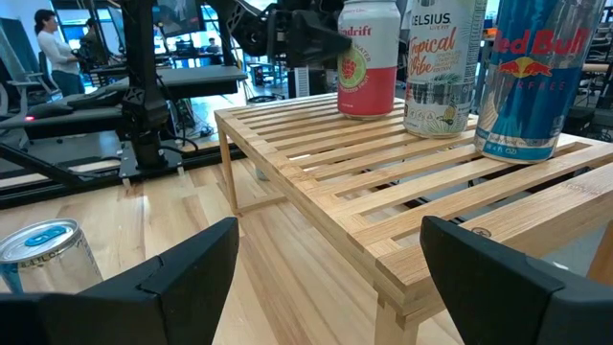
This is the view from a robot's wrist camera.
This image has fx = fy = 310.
farther object (the spot at pixel column 277, row 104 | the spot at pixel column 203, row 82) = The spot at pixel column 203, row 82
measured distance the spot at pixel column 600, row 126 to the spot at pixel column 277, row 104 = 262.9 cm
sensor-to-spot at pixel column 454, row 79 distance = 25.3 cm
